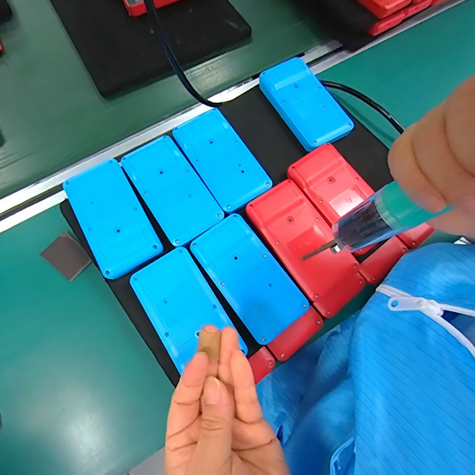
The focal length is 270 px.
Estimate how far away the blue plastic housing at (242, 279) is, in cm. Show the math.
Edges: (212, 227), (287, 327)
Actual size ≈ 12.1 cm
Size in the image = √((287 − 212)² + (327 − 227)²) = 125 px
Distance = focal length × actual size / size in the image = 270 × 12.1 / 125 = 26.1 cm
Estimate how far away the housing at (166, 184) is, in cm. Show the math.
Edges: (142, 146), (201, 234)
Actual size ≈ 11.1 cm
Size in the image = √((201 − 142)² + (234 − 146)²) = 106 px
Distance = focal length × actual size / size in the image = 270 × 11.1 / 106 = 28.3 cm
